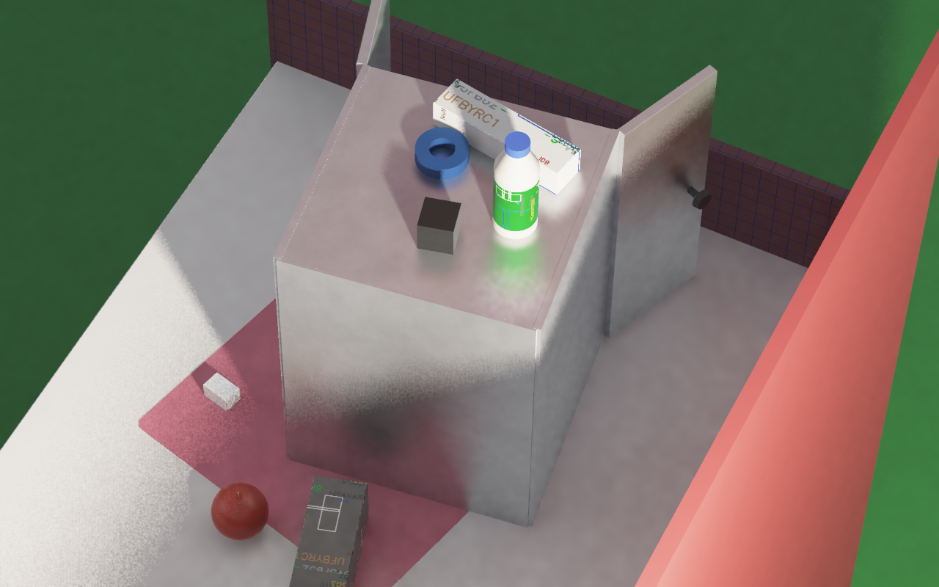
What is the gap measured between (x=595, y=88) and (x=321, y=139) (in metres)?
1.263

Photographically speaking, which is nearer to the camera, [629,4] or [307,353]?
[307,353]

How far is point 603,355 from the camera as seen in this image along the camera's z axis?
4.122 m

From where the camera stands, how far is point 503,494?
3916 millimetres

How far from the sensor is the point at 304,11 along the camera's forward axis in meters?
4.310

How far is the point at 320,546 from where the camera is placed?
3.851 metres

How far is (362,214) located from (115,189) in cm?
172.2

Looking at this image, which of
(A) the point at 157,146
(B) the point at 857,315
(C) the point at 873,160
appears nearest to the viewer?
(C) the point at 873,160

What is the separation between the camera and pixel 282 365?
3855 millimetres

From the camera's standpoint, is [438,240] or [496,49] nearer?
[438,240]

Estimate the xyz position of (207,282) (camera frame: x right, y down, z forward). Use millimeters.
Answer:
(-352, -15, 4189)

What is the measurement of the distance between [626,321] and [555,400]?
30.0cm

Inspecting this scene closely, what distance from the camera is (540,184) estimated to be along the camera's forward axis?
374.6 centimetres

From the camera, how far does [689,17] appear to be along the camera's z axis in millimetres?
5622

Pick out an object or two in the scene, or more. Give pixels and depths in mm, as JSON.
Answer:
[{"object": "block", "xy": [439, 225], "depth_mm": 3655}]

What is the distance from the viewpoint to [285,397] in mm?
3910

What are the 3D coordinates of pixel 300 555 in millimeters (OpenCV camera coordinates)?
(-209, 323, 3843)

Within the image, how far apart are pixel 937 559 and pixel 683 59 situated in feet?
3.634
